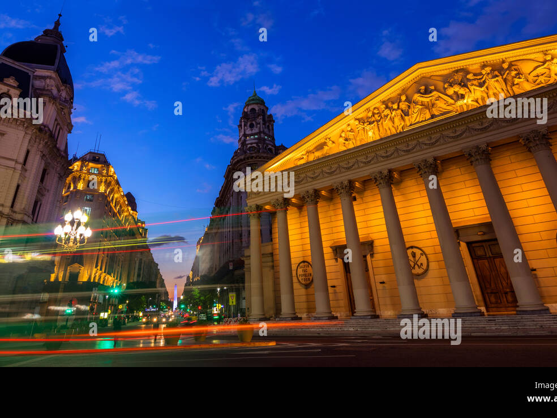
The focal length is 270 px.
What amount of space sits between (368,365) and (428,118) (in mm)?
18820

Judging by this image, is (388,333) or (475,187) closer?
(388,333)

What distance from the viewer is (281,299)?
2087 centimetres

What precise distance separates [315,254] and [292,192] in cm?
566

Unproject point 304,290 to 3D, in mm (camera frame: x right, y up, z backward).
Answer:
(2080, -6796, -22608)

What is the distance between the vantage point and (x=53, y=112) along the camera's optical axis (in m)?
31.6

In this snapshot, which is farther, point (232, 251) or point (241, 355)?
point (232, 251)

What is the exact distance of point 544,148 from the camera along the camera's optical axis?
51.7ft

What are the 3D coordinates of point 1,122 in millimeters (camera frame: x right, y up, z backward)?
(-28559, 8952, -26117)

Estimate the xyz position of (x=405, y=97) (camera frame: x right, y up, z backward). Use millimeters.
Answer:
(9425, 8351, -20676)

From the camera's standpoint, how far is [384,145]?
1996 centimetres

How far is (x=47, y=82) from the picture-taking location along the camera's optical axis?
3219cm

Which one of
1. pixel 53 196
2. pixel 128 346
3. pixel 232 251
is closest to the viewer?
pixel 128 346

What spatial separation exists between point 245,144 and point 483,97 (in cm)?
5092

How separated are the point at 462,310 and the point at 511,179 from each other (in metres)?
9.50

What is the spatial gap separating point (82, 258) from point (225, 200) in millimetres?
34380

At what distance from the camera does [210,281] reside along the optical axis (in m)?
59.9

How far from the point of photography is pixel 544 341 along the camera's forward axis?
31.4ft

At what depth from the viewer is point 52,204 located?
32.7 m

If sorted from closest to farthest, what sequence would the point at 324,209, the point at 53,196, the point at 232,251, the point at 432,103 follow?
the point at 432,103 → the point at 324,209 → the point at 53,196 → the point at 232,251

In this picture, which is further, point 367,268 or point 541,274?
point 367,268

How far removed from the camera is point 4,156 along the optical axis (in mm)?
25423

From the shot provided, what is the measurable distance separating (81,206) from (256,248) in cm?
5571
